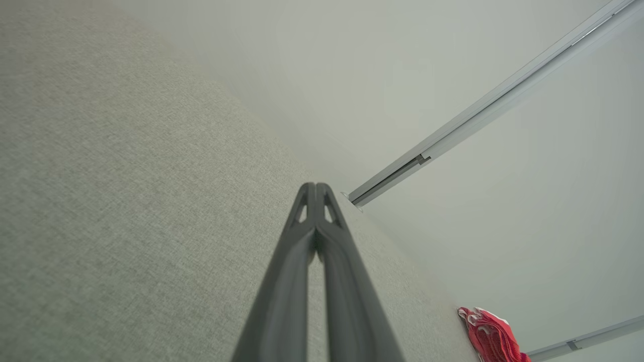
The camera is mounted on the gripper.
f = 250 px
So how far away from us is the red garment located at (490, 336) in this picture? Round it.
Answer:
About 18 in
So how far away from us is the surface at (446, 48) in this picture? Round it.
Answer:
About 23 in
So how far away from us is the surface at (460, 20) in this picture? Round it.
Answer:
About 22 in
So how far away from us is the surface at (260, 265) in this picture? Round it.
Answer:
About 9 in
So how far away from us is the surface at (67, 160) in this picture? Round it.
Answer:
About 7 in
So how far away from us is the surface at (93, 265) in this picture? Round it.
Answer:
About 6 in
